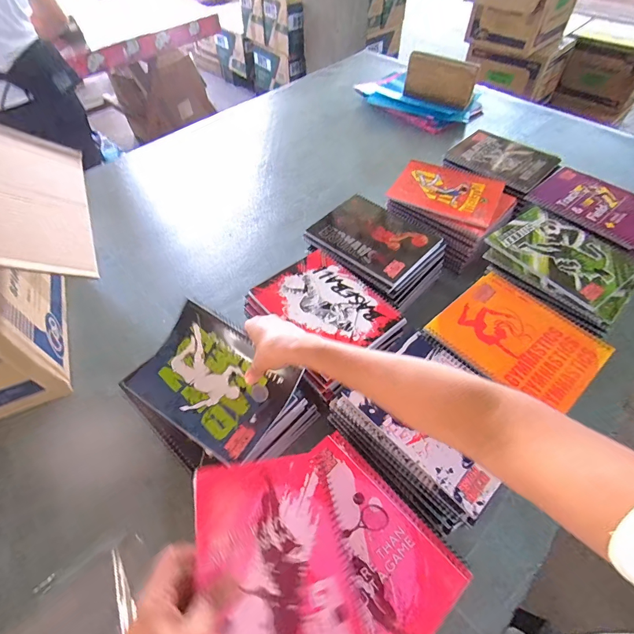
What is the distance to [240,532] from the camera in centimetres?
33.7

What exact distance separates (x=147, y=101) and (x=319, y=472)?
8.403 ft

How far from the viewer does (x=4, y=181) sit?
0.505m

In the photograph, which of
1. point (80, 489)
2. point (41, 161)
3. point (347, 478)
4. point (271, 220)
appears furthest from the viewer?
point (271, 220)

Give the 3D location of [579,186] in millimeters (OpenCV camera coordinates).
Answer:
(506, -251, 698)

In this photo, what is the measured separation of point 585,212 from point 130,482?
87.9 centimetres

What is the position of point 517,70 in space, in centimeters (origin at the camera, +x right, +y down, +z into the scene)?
(106.7, -131.0, 193.0)

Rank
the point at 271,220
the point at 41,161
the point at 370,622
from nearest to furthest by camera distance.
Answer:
the point at 370,622, the point at 41,161, the point at 271,220

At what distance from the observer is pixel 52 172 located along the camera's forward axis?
571mm

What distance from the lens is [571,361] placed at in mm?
488

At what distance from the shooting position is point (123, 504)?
48.8cm

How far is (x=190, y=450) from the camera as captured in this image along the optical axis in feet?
1.440

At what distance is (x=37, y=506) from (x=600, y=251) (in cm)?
94.6

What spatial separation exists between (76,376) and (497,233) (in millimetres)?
755

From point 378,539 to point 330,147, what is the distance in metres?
1.052

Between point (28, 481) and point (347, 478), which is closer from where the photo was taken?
point (347, 478)

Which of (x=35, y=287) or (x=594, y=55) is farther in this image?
(x=594, y=55)

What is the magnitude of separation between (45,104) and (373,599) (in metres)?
1.889

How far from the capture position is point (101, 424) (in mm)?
547

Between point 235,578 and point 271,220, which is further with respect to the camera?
point 271,220

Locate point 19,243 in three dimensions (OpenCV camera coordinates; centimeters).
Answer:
(-36.8, -9.1, 44.9)

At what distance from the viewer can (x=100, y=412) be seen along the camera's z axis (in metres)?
0.552

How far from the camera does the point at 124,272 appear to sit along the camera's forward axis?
750 millimetres
